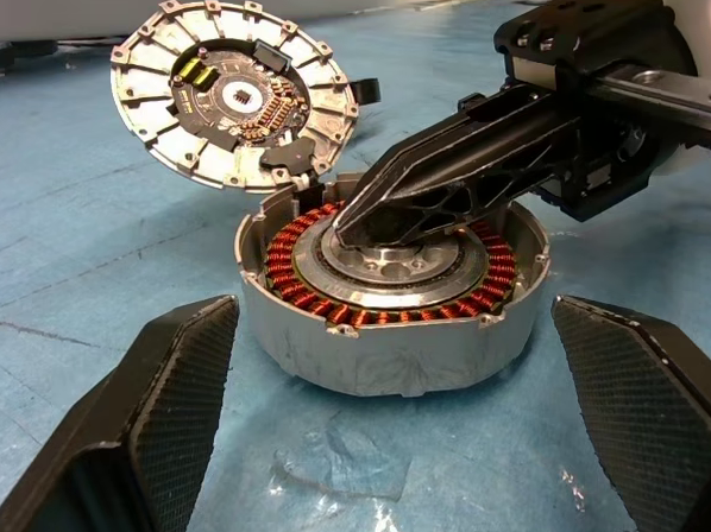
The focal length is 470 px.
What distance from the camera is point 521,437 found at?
123mm

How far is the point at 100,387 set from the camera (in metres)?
0.067

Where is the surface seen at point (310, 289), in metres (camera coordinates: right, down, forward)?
(-0.012, 0.007, 0.131)

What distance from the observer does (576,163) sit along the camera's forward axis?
0.137 metres

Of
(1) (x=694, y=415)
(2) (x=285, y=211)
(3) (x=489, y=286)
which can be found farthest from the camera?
(2) (x=285, y=211)

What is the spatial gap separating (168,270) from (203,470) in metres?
0.114

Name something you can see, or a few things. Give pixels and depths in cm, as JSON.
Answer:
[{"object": "motor housing", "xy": [392, 299], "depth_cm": 12.6}]

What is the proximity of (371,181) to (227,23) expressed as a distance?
0.102 metres

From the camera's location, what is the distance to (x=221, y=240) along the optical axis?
0.200 meters

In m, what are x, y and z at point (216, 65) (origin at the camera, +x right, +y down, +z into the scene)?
(-0.054, -0.078, 0.183)

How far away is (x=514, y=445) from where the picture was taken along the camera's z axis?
121mm

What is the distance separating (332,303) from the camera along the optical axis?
5.01 inches

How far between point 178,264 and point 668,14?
181 mm

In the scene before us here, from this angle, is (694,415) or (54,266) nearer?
(694,415)

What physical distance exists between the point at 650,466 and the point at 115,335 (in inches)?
5.85

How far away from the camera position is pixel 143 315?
0.161 meters

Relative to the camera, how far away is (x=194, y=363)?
7.9 centimetres

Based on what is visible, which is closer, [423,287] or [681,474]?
[681,474]
